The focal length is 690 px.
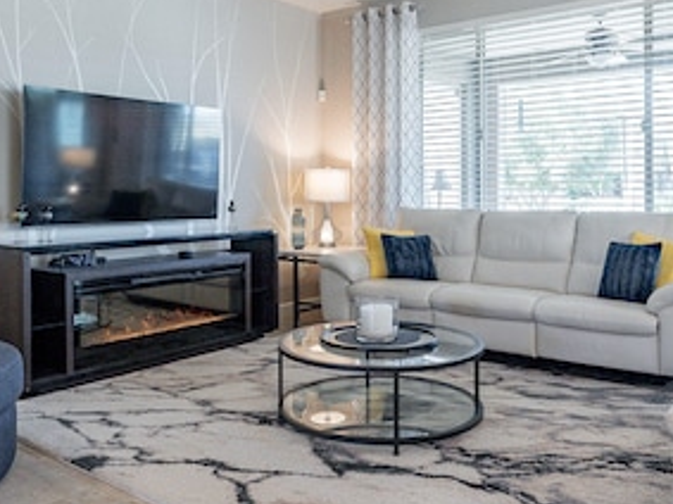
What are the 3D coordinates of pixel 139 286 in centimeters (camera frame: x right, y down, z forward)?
(-113, 18, 399)

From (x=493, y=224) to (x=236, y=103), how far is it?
6.86 ft

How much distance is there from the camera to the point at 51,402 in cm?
344

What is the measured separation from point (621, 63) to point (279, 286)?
112 inches

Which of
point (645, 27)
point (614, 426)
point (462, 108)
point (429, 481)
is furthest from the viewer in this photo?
point (462, 108)

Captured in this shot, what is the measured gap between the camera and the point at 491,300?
4127mm

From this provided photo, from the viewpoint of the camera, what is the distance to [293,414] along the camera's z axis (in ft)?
10.3

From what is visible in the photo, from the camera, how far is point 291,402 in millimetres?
3327

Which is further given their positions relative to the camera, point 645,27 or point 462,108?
point 462,108

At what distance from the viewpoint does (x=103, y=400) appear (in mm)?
3472

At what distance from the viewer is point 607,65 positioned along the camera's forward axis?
4500 mm

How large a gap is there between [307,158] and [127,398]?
2.85 m

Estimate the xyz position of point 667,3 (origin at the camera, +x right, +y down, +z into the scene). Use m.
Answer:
(2.10, -1.58, 4.23)

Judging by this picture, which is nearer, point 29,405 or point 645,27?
point 29,405

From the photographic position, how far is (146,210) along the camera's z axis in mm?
4387

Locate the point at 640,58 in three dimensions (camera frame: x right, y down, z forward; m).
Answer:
(1.98, -1.27, 4.37)

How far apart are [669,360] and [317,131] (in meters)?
3.31

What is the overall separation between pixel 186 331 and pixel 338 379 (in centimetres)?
124

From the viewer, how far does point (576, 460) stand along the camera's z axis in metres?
2.73

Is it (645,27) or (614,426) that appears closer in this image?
(614,426)

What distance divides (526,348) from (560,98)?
5.98 ft

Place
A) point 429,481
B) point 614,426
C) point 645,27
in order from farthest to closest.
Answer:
point 645,27
point 614,426
point 429,481

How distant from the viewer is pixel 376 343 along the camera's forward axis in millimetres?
2925
